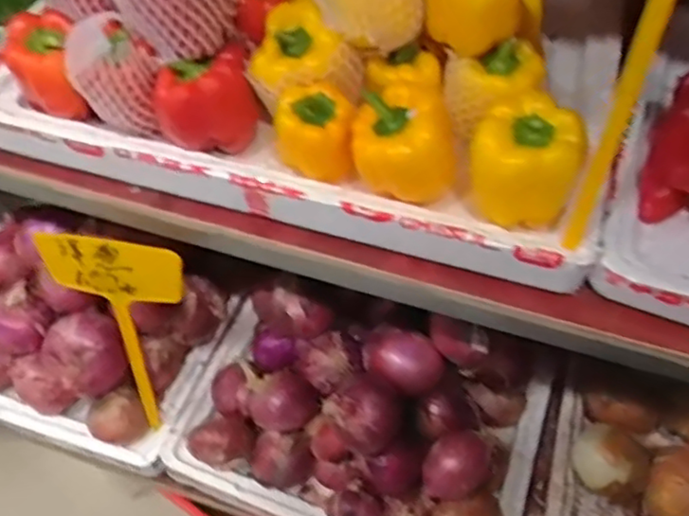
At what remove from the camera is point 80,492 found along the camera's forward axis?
1696 mm

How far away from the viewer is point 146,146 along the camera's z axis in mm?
611

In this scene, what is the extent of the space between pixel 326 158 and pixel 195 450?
1.465 ft

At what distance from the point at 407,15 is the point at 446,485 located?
0.50 metres

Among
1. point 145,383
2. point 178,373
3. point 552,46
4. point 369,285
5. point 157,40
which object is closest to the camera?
point 157,40

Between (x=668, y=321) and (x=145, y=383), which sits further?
(x=145, y=383)

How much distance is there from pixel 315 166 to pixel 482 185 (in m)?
0.15

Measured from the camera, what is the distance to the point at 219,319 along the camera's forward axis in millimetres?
904

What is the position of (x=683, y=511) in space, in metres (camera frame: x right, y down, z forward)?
(0.388, 0.291, 0.740)

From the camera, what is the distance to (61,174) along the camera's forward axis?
65.0cm

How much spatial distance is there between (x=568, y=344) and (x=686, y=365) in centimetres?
9.7

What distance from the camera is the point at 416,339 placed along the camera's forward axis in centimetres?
77.1

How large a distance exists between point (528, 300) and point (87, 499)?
1.51 meters

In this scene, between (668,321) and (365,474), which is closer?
(668,321)

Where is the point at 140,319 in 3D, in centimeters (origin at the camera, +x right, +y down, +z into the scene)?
(-26.6, 8.0, 85.4)

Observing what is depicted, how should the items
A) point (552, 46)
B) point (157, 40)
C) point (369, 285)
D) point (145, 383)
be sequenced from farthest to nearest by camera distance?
point (145, 383), point (552, 46), point (369, 285), point (157, 40)

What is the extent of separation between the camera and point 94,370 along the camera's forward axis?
797 millimetres

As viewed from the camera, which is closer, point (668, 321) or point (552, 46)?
point (668, 321)

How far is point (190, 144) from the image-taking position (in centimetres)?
60.3

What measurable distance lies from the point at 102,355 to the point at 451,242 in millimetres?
476

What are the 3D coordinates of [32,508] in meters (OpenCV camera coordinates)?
(-0.792, 0.638, 1.666)

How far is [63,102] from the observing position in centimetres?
62.3

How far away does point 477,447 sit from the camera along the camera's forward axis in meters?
0.76
